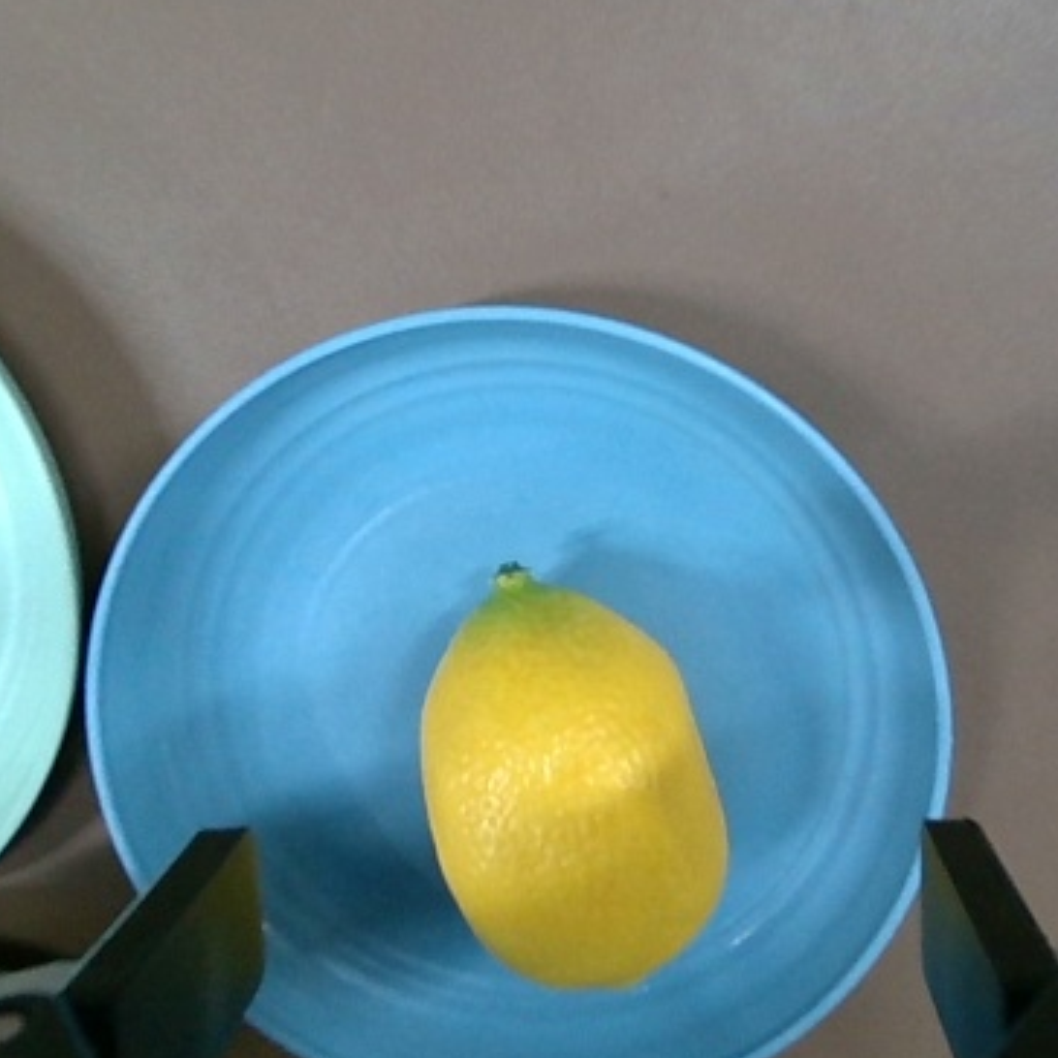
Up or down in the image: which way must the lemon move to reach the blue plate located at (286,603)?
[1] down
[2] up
[2]
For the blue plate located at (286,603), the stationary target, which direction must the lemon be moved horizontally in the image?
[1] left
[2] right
[1]
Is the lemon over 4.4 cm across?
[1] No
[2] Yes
[2]
